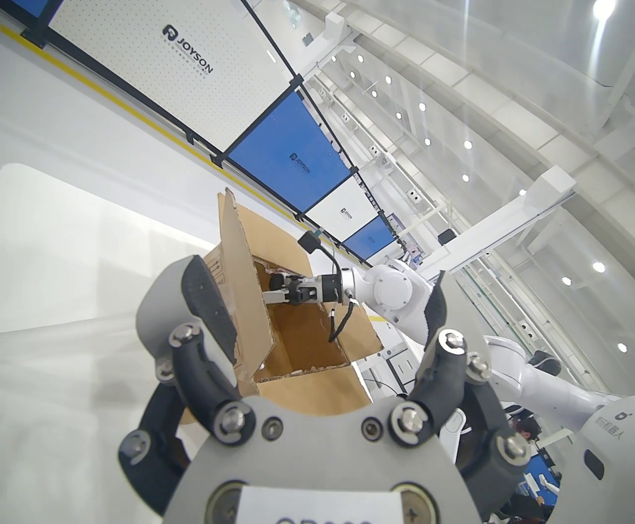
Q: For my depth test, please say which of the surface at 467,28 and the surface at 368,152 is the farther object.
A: surface at 368,152
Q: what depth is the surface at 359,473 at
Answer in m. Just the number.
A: 0.05
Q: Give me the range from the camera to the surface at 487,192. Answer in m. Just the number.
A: 5.57
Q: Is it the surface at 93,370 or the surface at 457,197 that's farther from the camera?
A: surface at 457,197
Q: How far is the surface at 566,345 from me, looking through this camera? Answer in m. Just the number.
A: 4.79
